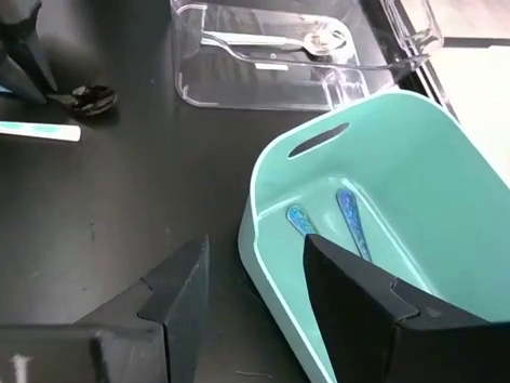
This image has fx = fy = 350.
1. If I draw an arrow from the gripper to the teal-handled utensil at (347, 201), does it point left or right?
Right.
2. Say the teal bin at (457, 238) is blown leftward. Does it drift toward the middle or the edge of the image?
The middle.
